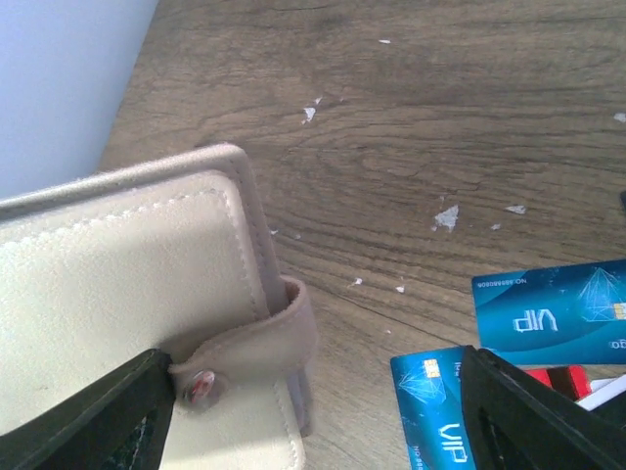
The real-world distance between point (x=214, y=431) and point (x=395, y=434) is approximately 18.3 centimeters.
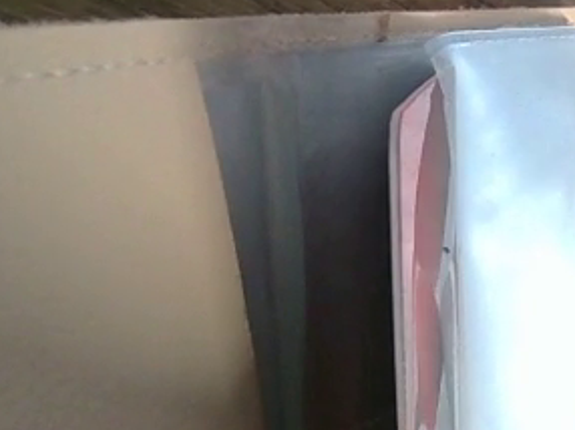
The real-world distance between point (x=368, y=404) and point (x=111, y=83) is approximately 6.3 centimeters.
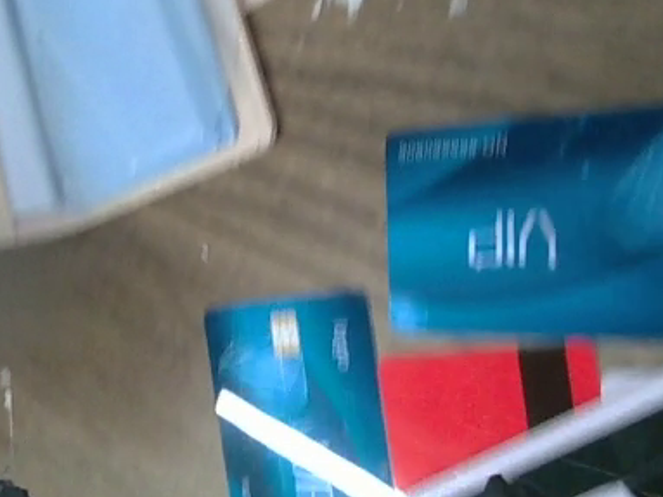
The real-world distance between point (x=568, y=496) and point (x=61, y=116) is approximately 18.5 centimeters.
